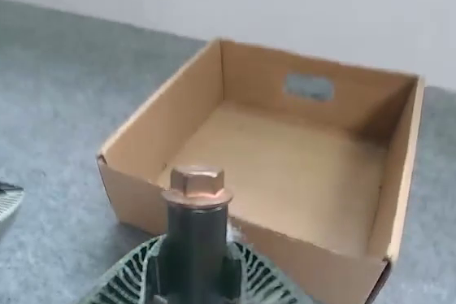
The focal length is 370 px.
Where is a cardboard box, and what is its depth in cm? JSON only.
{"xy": [311, 136], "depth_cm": 36.4}
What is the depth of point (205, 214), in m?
0.105
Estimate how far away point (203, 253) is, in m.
0.109
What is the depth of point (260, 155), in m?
0.345
